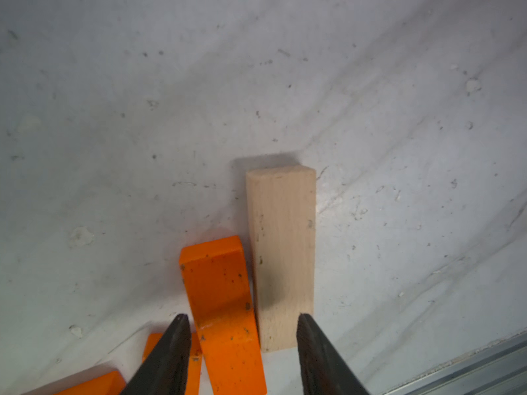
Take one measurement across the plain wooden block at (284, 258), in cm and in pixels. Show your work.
Physical size ~ 3.0 cm
Edges: (252, 260), (315, 257)
Size in the image = sqrt((315 - 252)**2 + (260 - 257)**2) = 63 px
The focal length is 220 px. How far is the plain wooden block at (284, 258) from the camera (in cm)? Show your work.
Depth = focal length * physical size / size in the image = 220 * 3.0 / 63 = 10.5 cm
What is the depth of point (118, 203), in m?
0.098
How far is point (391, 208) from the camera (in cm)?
12.1
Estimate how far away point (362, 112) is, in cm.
10.4
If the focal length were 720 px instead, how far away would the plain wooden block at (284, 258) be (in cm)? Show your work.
Depth = focal length * physical size / size in the image = 720 * 3.0 / 63 = 34.3 cm
